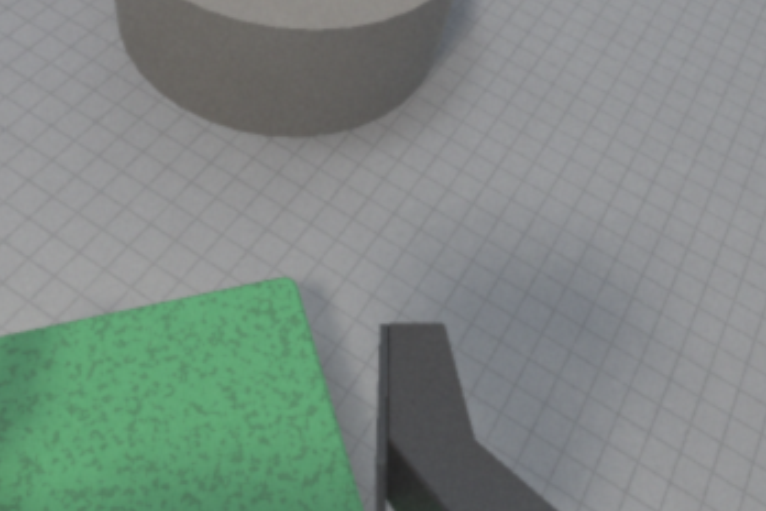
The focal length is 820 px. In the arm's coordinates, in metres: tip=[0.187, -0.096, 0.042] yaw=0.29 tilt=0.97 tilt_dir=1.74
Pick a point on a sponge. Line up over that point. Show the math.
Sponge: pixel (73, 503)
Where the gripper would land if lowered vertically: (150, 450)
Gap right in the picture ≈ -0.013 m
Gap up in the picture ≈ -0.011 m
Picture right, in the arm's axes = (cos(yaw), sin(yaw)) = (cos(0.29), sin(0.29)) = (0.958, 0.286)
Picture up, in the arm's axes = (-sin(yaw), cos(yaw)) = (-0.286, 0.958)
Move = gap right × picture right + gap up × picture up = -0.013 × (0.958, 0.286) + (-0.011) × (-0.286, 0.958) = (-0.009, -0.014) m
New position = tip + move = (0.187, -0.096) + (-0.009, -0.014) = (0.178, -0.110) m
Length of the move = √((-0.009)² + (-0.014)²) = 0.017 m
Lined up before the move (within 0.02 m)? 0.017 < 0.02, so yes
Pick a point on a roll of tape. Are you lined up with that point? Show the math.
Roll of tape: pixel (274, 27)
Where the gripper would land if lowered vertically: (150, 450)
Gap right in the picture ≈ 0.015 m
Gap up in the picture ≈ 0.109 m
Picture right, in the arm's axes = (cos(yaw), sin(yaw)) = (cos(0.29), sin(0.29)) = (0.958, 0.286)
Picture up, in the arm's axes = (-sin(yaw), cos(yaw)) = (-0.286, 0.958)
Move = gap right × picture right + gap up × picture up = 0.015 × (0.958, 0.286) + 0.109 × (-0.286, 0.958) = (-0.017, 0.109) m
New position = tip + move = (0.187, -0.096) + (-0.017, 0.109) = (0.170, 0.013) m
Length of the move = √((-0.017)² + 0.109²) = 0.110 m
Lined up (within 0.02 m)? 0.110 ≥ 0.02, so no
